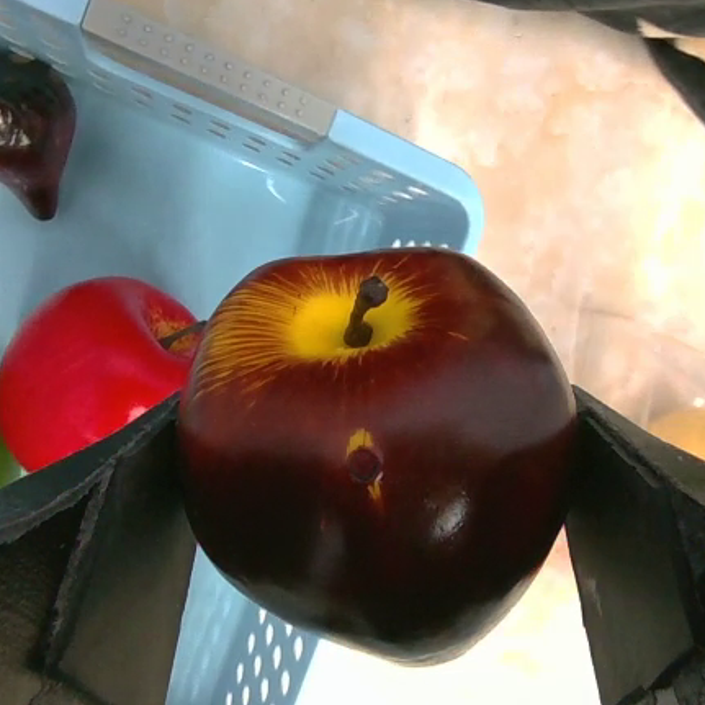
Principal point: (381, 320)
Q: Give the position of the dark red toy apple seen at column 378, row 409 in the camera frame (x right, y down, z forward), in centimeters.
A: (0.0, 1.3, 9.4)
